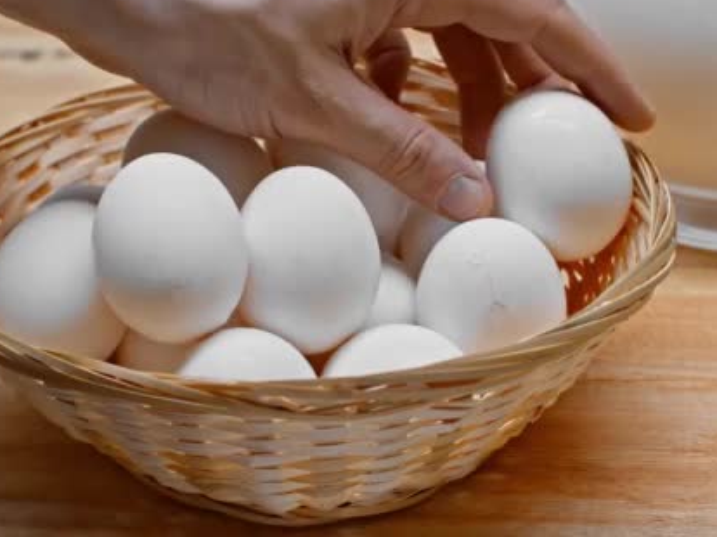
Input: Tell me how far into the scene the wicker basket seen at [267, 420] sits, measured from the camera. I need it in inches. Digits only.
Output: 22.5
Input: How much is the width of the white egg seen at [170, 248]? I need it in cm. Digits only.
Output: 4.3
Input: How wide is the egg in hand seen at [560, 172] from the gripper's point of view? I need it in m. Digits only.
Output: 0.045
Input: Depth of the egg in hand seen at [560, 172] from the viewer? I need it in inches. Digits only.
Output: 26.0
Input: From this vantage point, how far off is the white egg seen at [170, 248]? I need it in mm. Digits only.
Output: 603
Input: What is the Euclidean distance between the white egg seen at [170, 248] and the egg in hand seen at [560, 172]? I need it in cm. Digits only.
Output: 13.1
